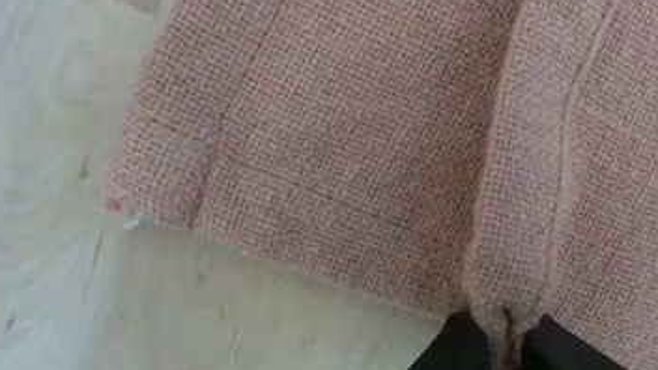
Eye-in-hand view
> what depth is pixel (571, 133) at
I'd estimate 0.101 m.
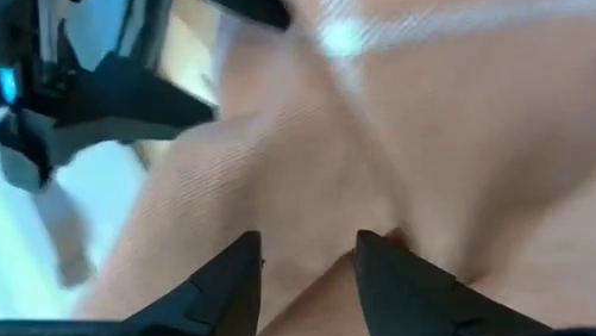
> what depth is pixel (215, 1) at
I'd estimate 0.134 m.
